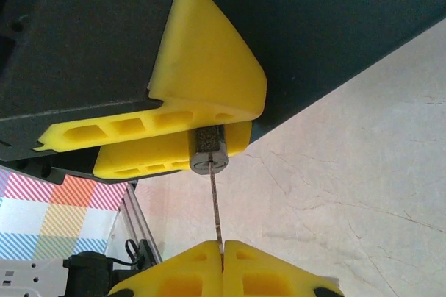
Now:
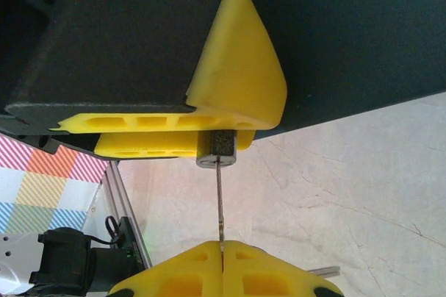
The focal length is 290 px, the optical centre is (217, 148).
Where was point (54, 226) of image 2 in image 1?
[77, 253]
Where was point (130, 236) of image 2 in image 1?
[149, 257]
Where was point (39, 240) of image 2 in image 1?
[64, 265]
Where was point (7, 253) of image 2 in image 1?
[35, 280]
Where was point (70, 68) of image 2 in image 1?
moved
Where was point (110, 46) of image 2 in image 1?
moved
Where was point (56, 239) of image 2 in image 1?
[79, 263]
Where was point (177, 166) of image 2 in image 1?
[189, 185]
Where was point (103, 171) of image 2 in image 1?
[121, 198]
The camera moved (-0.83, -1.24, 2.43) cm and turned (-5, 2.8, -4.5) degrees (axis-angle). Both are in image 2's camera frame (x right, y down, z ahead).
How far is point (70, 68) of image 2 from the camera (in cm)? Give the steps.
Match in image 1: it moved, so can't triangulate
Depth ≈ 5.9 cm
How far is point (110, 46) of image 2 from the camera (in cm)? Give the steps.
Match in image 1: it moved, so can't triangulate
Depth ≈ 6.0 cm
